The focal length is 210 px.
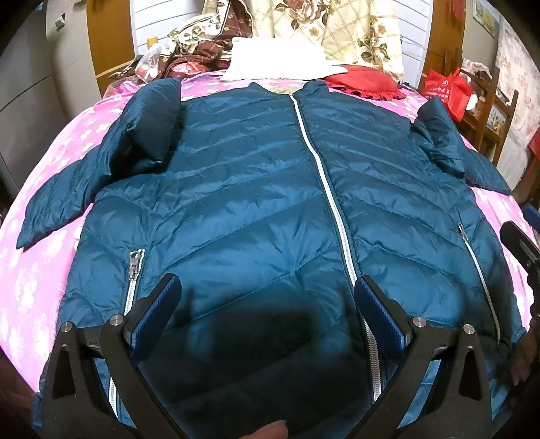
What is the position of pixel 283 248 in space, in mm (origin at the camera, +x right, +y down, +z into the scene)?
(12, 19, 148)

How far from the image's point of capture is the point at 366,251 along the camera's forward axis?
15.0 cm

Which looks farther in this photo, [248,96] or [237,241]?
[248,96]

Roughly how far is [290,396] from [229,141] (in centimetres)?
26.5

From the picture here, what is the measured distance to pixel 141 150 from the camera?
0.182 m

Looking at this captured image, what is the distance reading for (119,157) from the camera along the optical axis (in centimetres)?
17.3

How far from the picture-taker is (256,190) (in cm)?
18.0

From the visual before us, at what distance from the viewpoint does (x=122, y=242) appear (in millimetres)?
147

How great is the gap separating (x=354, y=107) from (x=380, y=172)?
0.737 ft

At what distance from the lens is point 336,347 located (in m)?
0.102

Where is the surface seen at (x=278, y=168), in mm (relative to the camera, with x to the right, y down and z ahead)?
(12, -55, 211)

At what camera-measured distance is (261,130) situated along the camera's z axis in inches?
10.80

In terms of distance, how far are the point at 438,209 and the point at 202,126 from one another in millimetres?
340

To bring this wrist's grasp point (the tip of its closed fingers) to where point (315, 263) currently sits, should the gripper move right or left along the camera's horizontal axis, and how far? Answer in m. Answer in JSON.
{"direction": "right", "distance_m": 0.034}

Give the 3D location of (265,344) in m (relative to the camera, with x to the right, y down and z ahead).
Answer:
(-0.001, 0.071, 0.105)

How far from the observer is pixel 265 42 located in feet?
2.020

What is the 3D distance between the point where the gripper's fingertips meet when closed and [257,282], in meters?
0.008

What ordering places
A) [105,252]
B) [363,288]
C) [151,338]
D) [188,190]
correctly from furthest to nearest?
[188,190] > [105,252] > [363,288] > [151,338]

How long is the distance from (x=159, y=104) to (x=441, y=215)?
0.366 metres

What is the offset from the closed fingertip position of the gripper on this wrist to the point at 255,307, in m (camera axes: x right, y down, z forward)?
(-0.007, 0.018, -0.010)

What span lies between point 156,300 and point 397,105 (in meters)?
0.779

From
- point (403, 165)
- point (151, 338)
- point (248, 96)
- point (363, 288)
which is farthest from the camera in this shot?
point (248, 96)

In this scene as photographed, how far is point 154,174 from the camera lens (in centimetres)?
20.0

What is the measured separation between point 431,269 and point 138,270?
24.1 cm

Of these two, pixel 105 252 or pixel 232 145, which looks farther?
pixel 232 145

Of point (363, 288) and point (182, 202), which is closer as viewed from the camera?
point (363, 288)

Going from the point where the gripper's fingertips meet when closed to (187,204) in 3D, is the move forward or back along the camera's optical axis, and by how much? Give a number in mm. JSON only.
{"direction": "forward", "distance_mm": 41}
